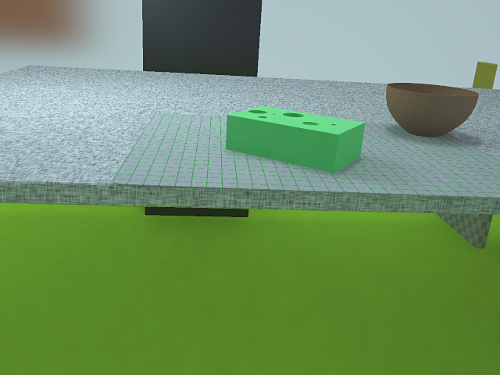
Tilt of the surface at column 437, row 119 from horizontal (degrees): 62
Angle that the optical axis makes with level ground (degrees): 19
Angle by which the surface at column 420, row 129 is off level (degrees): 42
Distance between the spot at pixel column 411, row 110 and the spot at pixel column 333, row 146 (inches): 11.9
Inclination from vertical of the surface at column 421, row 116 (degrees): 26
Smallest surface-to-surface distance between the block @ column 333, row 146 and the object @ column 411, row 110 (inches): 7.3
